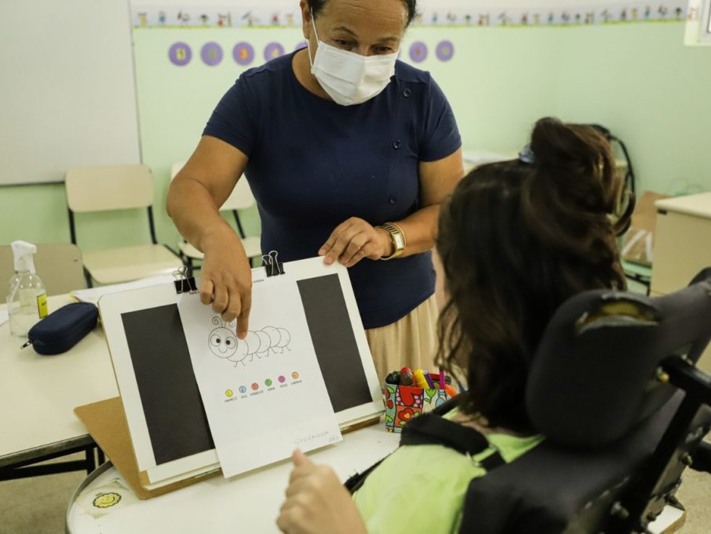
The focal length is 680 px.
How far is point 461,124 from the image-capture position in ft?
13.6

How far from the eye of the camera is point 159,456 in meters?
1.01

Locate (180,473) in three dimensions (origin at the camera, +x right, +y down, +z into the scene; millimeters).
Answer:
(-263, 309, 1017)

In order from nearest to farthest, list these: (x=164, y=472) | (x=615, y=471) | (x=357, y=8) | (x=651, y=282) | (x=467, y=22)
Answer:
(x=615, y=471) → (x=164, y=472) → (x=357, y=8) → (x=651, y=282) → (x=467, y=22)

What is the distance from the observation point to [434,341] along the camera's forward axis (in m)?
1.53

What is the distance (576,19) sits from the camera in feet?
13.3

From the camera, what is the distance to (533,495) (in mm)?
636

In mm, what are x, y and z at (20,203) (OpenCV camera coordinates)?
(-1615, -308, 3250)

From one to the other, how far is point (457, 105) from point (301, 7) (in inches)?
113

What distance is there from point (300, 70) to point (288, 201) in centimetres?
26

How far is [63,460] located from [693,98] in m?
3.33

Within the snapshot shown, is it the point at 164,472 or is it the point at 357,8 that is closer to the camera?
the point at 164,472

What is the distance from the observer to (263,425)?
108 centimetres

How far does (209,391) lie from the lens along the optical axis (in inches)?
42.0

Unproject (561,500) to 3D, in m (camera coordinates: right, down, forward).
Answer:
(0.19, 0.21, 0.63)

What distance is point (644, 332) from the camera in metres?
0.59

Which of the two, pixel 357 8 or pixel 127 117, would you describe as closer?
pixel 357 8

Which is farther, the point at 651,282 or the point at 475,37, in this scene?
the point at 475,37

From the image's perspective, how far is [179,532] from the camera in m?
0.94

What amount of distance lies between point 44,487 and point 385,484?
1.94m

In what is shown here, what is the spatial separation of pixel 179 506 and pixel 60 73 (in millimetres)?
2723

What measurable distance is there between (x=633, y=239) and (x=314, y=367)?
106 inches

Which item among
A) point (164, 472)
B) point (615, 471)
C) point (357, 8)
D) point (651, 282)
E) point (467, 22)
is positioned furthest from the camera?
point (467, 22)
